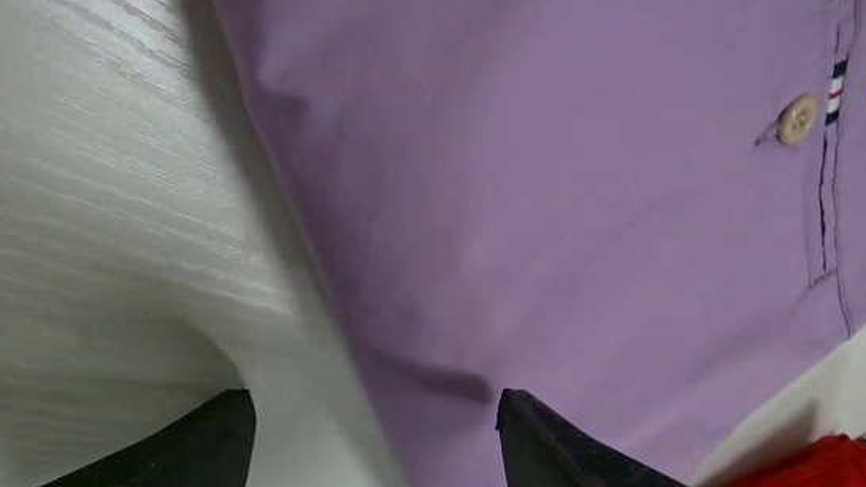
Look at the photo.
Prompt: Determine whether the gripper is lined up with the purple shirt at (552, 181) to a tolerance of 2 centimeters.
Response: Nope

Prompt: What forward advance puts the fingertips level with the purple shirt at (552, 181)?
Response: Roughly 3.6 centimeters

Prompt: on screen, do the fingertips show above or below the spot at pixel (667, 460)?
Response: Above

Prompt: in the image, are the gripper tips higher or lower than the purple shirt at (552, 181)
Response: Lower

